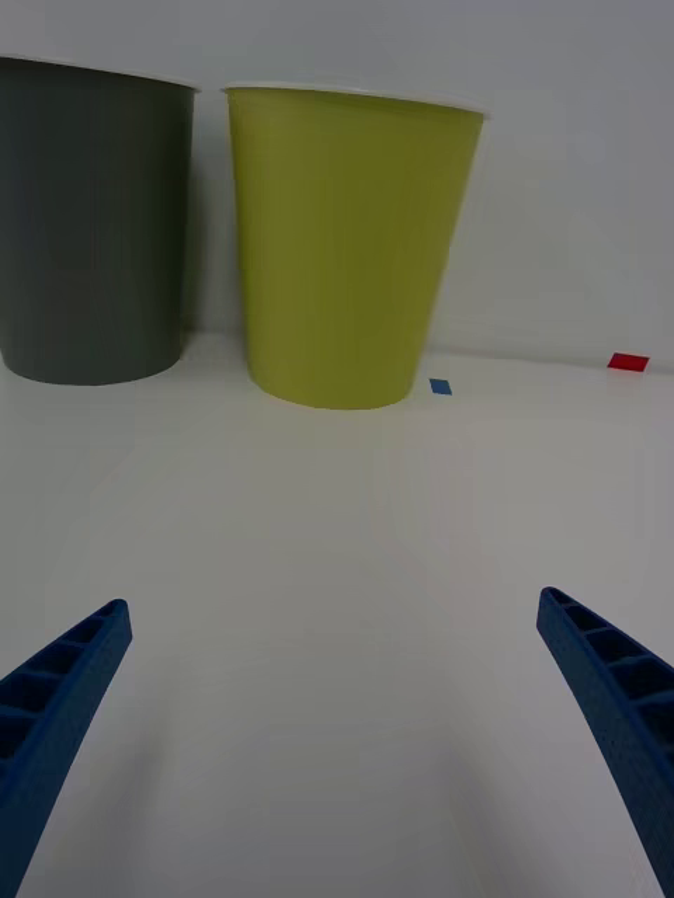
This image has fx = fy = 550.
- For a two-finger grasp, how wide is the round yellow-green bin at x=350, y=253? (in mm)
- 172 millimeters
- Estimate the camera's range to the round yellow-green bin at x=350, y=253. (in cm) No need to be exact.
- 40 centimeters
